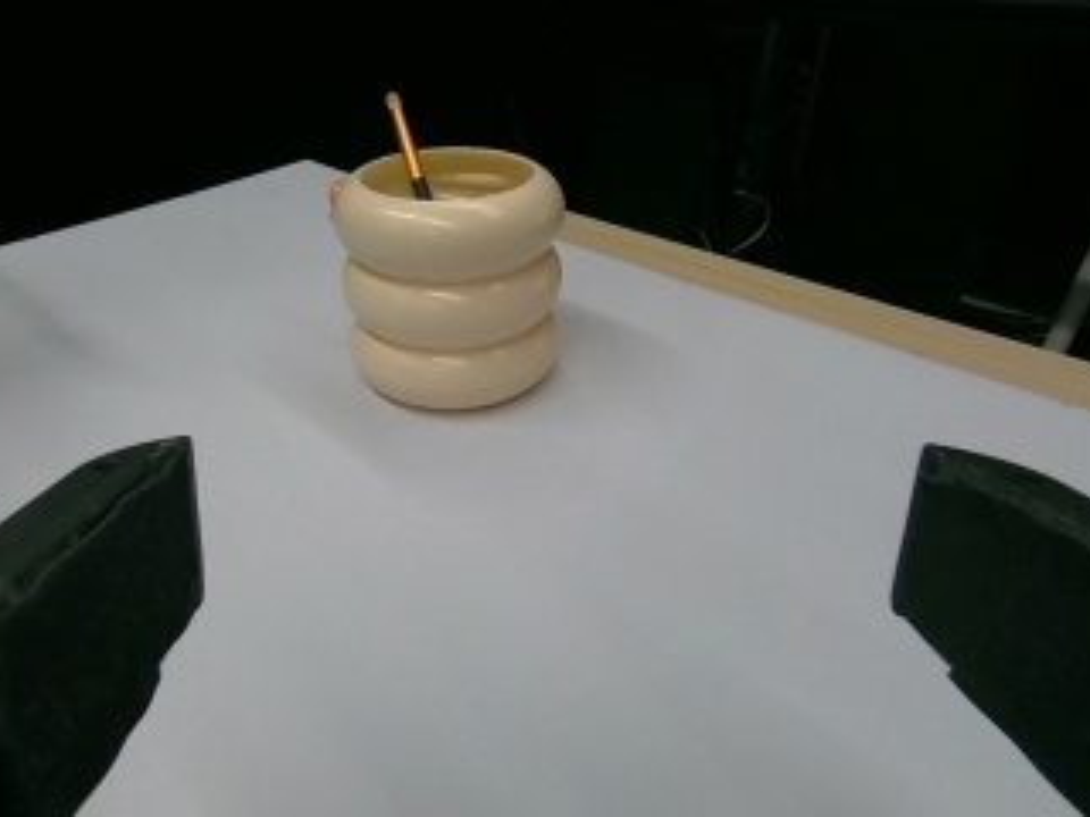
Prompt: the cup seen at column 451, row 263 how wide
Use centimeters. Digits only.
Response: 9.7

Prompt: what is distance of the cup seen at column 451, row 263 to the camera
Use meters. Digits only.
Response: 0.297

